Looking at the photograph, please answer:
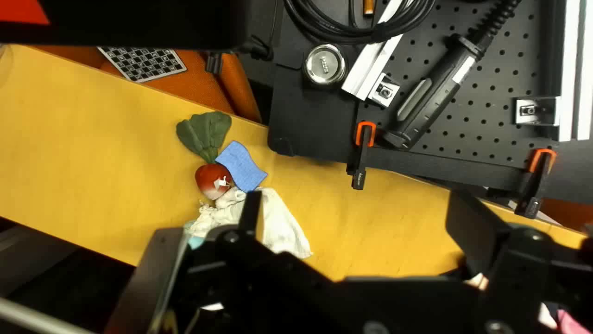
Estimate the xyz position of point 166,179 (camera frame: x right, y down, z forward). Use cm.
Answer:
(-32.6, 2.8, 84.4)

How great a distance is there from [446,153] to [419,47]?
0.207 m

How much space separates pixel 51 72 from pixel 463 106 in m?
0.932

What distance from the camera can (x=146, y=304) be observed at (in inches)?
3.29

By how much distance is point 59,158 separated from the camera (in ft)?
2.866

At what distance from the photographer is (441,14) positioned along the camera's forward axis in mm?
602

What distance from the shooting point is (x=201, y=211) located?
83.3 centimetres

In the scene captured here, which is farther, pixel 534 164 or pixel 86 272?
pixel 86 272

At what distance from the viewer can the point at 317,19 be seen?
61.5cm

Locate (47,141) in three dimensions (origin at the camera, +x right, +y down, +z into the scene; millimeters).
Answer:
(-636, -69, 867)

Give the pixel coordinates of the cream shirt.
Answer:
(478,281)

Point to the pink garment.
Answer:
(567,322)

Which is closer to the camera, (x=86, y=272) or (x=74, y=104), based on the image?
(x=74, y=104)

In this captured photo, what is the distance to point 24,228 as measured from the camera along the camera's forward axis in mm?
1124

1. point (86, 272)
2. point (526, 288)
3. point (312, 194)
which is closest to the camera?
point (526, 288)

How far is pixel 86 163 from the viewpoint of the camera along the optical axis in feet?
2.840

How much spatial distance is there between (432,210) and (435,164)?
0.498ft

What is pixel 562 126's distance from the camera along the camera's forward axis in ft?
1.953

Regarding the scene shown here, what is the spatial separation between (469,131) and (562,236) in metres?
0.360
